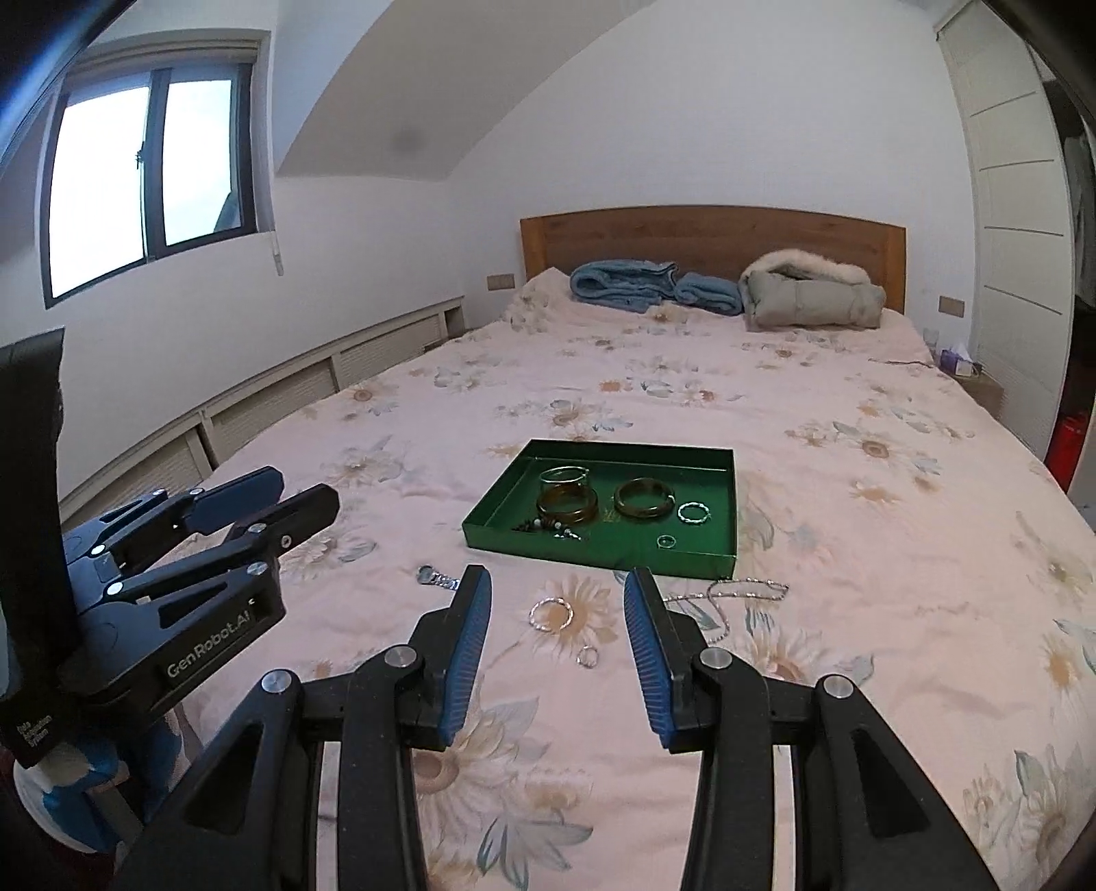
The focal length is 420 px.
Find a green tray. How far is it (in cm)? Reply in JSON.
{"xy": [698, 474], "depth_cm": 56.0}
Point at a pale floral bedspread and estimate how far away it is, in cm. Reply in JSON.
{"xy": [903, 592], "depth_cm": 31.3}
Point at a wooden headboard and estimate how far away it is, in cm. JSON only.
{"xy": [710, 239], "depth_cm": 157.6}
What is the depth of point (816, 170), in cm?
124.3
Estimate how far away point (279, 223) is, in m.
1.123
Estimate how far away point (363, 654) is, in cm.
35.2
